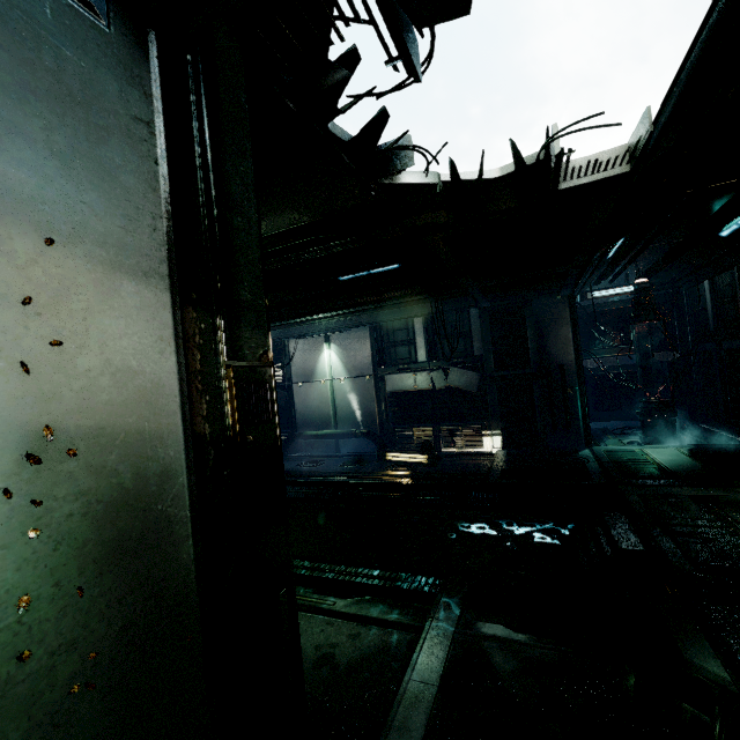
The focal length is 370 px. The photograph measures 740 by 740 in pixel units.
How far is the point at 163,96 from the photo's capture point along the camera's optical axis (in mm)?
1309

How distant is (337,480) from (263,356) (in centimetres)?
855

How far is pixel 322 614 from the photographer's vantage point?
415 cm

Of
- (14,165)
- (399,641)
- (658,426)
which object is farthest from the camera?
(658,426)

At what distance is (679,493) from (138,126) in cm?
843

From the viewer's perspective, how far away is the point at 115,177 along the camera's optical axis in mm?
1118

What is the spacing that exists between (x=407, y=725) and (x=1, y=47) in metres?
3.91

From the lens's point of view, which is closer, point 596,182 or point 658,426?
point 596,182

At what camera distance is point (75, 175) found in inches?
40.1

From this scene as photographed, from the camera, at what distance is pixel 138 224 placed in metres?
1.17

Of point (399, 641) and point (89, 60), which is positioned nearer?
point (89, 60)

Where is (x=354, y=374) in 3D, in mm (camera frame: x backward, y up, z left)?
(-13016, -142, 549)

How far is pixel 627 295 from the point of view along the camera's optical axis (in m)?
12.8

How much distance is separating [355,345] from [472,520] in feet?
23.8

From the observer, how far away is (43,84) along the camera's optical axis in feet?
3.18

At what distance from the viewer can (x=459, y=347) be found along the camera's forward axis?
1156 cm

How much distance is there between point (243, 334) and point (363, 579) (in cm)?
430

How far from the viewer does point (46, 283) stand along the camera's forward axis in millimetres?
931

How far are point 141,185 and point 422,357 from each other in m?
11.1

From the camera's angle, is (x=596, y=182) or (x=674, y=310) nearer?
(x=596, y=182)

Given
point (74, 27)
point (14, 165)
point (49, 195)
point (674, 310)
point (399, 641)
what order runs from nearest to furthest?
1. point (14, 165)
2. point (49, 195)
3. point (74, 27)
4. point (399, 641)
5. point (674, 310)

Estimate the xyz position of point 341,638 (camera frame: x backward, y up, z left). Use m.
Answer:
(-3.73, -2.71, 0.29)

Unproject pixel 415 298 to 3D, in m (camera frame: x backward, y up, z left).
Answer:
(-8.95, 1.72, -1.11)
